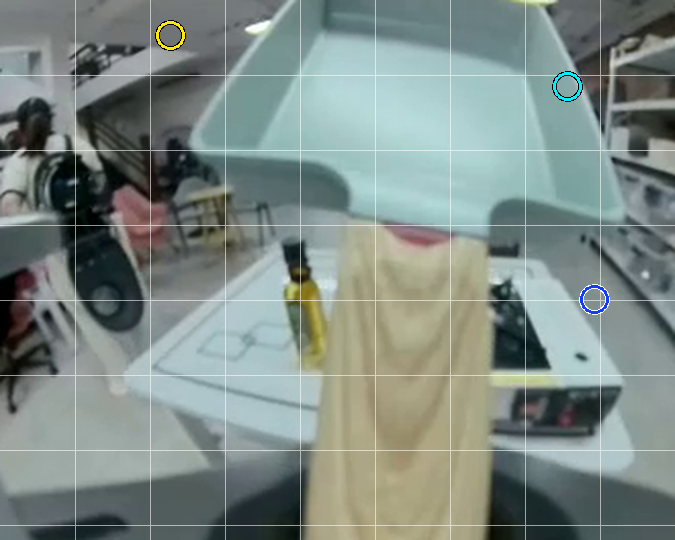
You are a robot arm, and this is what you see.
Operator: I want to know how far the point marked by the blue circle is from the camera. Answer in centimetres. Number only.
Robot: 173
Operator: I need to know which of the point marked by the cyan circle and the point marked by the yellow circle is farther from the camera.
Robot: point marked by the yellow circle
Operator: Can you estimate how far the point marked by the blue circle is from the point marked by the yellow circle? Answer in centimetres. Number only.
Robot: 575
